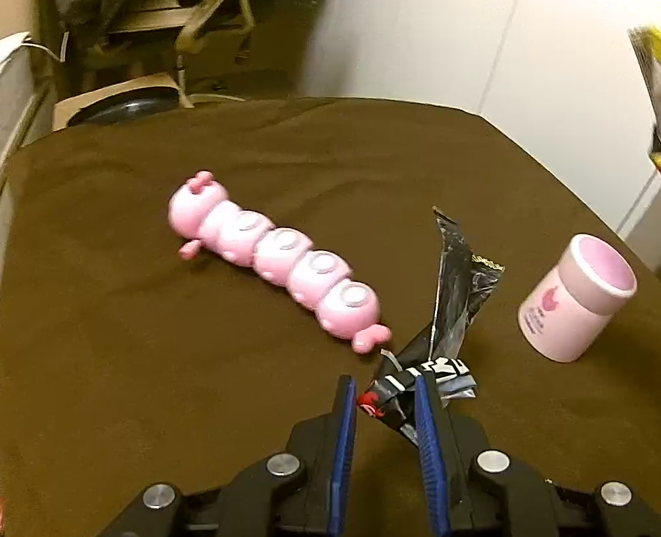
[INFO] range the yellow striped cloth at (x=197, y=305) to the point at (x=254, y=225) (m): No yellow striped cloth in view
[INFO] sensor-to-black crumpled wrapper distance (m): 0.153
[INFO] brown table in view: Yes
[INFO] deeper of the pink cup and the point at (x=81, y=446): pink cup
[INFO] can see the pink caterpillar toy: Yes
